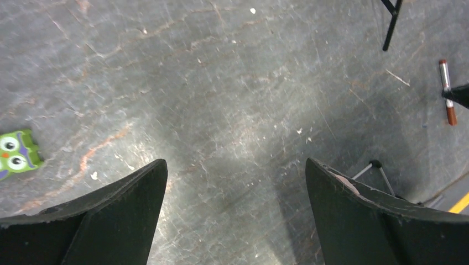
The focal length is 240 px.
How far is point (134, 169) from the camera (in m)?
0.33
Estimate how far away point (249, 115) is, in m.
0.37
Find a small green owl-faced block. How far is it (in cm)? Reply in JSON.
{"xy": [17, 152], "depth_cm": 27.6}
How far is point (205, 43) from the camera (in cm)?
33.9
